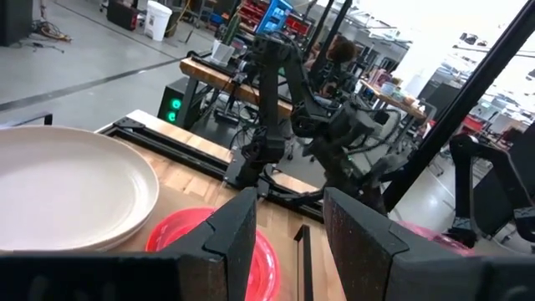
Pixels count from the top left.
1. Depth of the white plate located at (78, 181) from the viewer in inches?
13.3
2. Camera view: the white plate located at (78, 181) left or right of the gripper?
left
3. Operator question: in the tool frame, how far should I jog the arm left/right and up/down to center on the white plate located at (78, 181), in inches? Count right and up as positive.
-9.9, -3.7
